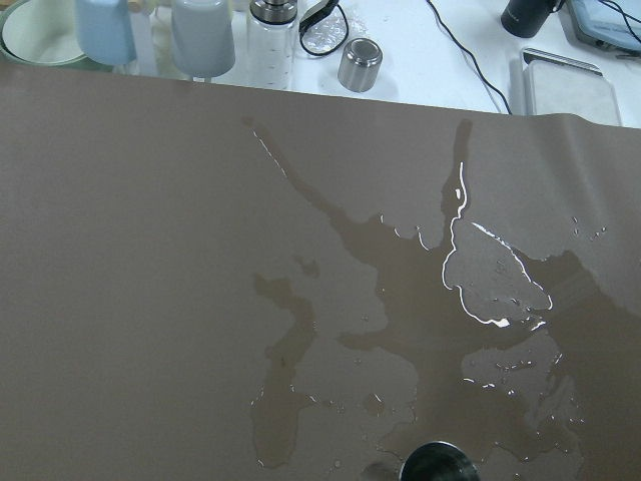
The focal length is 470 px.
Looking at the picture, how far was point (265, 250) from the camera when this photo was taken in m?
0.429

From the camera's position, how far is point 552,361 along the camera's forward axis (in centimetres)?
42.2

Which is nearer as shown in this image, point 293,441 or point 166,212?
point 293,441

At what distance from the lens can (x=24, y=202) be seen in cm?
41.3

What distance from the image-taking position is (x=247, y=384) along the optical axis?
0.371m

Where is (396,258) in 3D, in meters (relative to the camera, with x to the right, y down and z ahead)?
(0.072, 0.014, 0.447)

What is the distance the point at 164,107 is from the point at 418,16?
0.517 meters

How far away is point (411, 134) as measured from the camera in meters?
0.523

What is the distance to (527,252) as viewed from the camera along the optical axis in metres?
0.474

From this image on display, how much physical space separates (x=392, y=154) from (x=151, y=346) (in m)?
0.307

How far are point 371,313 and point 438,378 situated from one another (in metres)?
0.079

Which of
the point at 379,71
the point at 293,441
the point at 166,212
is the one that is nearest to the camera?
the point at 293,441

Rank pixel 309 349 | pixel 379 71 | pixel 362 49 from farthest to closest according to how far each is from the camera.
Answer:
1. pixel 379 71
2. pixel 362 49
3. pixel 309 349

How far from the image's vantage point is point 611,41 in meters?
0.816

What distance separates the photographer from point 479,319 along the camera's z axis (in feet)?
1.410

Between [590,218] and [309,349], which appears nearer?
[309,349]

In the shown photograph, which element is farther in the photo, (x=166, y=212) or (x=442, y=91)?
(x=442, y=91)

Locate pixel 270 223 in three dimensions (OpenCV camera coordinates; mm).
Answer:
(-48, -18, 443)

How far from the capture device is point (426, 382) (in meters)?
0.394

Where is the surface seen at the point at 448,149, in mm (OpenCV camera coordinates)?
(142, -105, 521)

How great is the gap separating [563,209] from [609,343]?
0.484 ft

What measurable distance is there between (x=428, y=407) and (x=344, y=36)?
584 millimetres

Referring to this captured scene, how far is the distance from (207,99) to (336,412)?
0.342 metres
